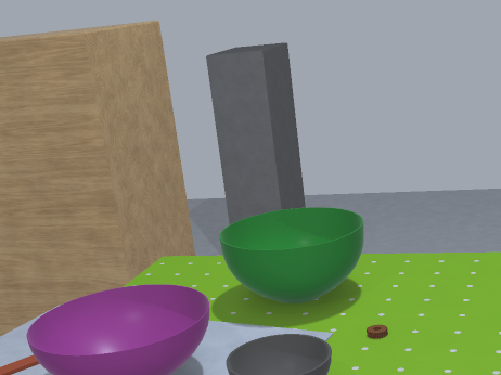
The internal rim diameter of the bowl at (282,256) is 0.20 m.
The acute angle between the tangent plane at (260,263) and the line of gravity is 5 degrees.
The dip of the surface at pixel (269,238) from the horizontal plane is 72 degrees.
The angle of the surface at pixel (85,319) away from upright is 26 degrees.
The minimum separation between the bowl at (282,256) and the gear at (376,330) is 0.10 m.
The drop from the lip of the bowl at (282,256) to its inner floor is 0.10 m.
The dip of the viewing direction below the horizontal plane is 13 degrees.
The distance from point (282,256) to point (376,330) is 0.16 m.
